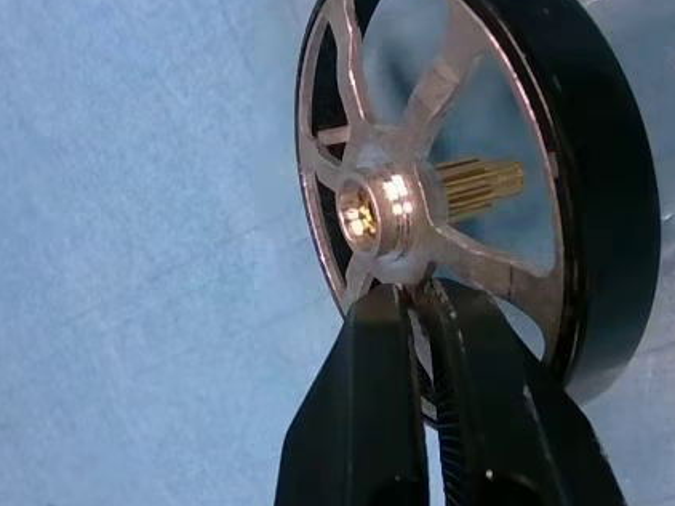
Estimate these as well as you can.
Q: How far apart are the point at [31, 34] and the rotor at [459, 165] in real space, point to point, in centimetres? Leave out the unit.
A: 13.3
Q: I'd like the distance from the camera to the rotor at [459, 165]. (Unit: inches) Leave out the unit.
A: 4.3
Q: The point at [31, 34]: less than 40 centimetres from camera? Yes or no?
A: Yes
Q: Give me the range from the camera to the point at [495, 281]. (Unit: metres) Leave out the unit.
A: 0.095
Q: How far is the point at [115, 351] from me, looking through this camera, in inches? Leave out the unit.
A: 7.8
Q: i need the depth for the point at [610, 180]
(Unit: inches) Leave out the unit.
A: 3.1
